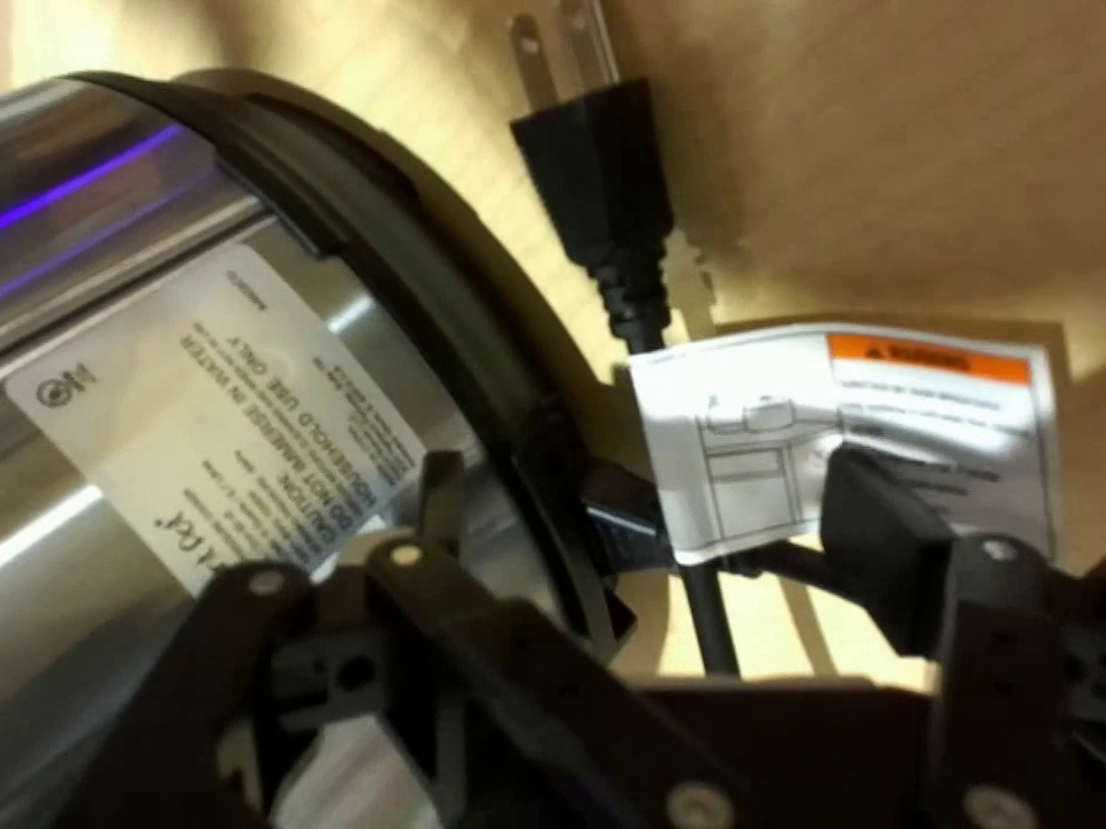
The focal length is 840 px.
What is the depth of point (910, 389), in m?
0.155
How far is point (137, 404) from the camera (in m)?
0.152
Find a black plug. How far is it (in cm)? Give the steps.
Position in the image: (601, 167)
Edge pixels: (536, 189), (660, 166)
Span in the image = √((660 - 536)² + (189 - 166)²) = 126 px
Actual span ≈ 2.5 cm
Depth = focal length × actual span / span in the image = 840 × 2.5 / 126 = 16.7 cm
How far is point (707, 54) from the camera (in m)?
0.154
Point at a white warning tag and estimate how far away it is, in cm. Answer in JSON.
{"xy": [781, 396], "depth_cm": 16.5}
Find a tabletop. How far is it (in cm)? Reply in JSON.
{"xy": [966, 173], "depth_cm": 13.7}
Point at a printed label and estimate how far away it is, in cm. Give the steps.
Position in the image: (226, 404)
Edge pixels: (121, 310), (336, 544)
Span in the image = √((336 - 121)² + (544 - 310)²) = 318 px
Actual span ≈ 6.0 cm
Depth = focal length × actual span / span in the image = 840 × 6.0 / 318 = 15.8 cm
